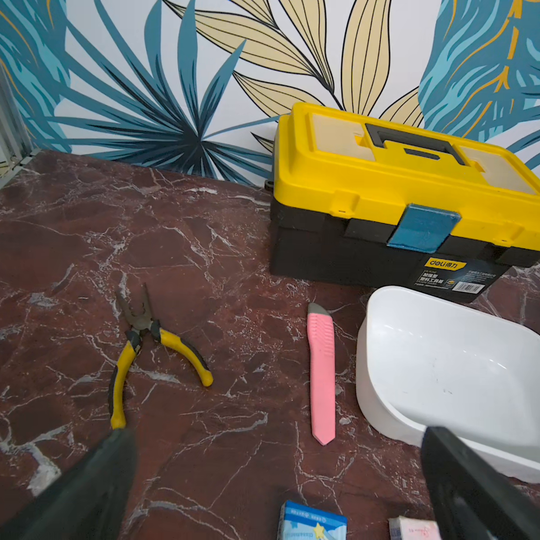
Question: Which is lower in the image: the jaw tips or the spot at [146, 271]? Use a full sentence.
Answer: In the image, the jaw tips appear lower than the spot at [146, 271].

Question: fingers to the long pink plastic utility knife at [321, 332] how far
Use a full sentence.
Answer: From the end effector fingertips to the long pink plastic utility knife at [321, 332] it is 290 millimetres.

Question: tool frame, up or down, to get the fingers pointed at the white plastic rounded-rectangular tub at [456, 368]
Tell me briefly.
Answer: Shift down.

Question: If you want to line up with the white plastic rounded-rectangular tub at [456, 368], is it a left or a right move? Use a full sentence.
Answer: Relative to the gripper, the white plastic rounded-rectangular tub at [456, 368] is on the right.

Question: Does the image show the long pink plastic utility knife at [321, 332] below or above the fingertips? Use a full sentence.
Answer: The long pink plastic utility knife at [321, 332] appears above the fingertips in the image.

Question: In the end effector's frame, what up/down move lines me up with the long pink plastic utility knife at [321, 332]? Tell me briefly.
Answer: Shift 150 millimetres down.

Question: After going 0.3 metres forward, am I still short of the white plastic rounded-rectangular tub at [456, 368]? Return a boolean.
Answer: False

